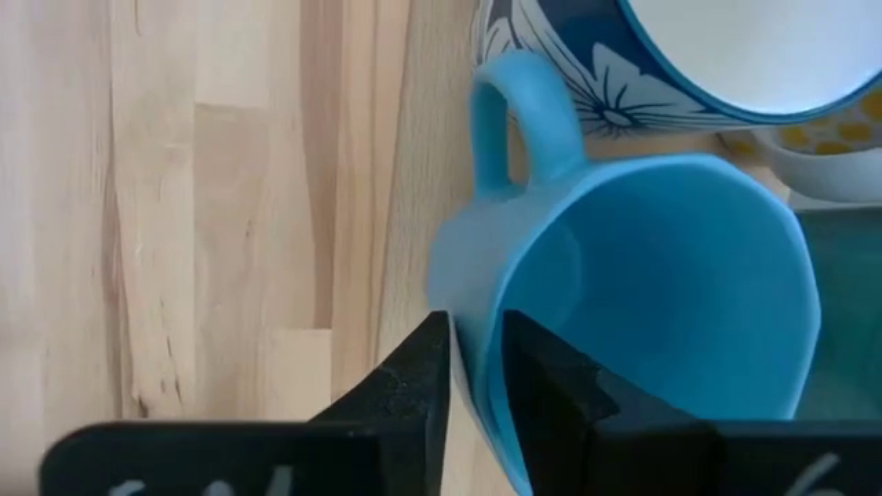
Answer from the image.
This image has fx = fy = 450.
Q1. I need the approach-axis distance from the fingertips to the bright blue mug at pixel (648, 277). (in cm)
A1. 4.4 centimetres

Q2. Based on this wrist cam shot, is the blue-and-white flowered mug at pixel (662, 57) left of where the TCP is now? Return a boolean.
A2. false

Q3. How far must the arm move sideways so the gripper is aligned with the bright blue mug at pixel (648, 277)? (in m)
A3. right: 0.063 metres

